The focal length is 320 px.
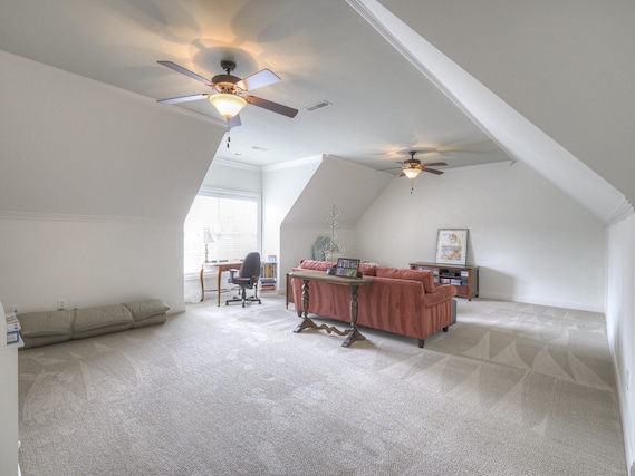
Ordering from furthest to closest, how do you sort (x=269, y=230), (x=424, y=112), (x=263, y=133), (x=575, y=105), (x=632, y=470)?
(x=269, y=230) → (x=263, y=133) → (x=424, y=112) → (x=632, y=470) → (x=575, y=105)

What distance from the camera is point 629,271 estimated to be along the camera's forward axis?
214 centimetres

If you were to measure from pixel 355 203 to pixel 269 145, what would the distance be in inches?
130

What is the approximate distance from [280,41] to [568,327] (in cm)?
553

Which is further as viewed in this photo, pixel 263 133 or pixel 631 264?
pixel 263 133

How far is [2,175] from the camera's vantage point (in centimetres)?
362

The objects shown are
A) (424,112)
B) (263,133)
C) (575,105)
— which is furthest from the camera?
(263,133)

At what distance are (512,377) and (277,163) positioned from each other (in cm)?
581

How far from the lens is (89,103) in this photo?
138 inches

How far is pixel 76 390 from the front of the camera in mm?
2822

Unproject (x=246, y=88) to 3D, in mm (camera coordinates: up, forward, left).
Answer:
(1259, 2672, 601)

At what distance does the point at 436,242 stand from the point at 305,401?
235 inches

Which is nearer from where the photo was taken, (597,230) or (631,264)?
(631,264)

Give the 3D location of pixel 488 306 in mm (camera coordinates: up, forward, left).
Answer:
(-1336, 6185, -3352)

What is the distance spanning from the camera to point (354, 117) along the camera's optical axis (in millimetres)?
4265

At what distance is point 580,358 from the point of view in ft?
11.8

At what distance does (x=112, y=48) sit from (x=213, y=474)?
335 centimetres

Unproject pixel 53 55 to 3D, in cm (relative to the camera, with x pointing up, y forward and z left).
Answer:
(165, 288, 238)

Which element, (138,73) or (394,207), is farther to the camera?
(394,207)

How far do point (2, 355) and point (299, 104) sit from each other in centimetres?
345

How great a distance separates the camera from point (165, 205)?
514cm

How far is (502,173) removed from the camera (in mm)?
6753

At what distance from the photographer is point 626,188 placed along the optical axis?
1.75 metres
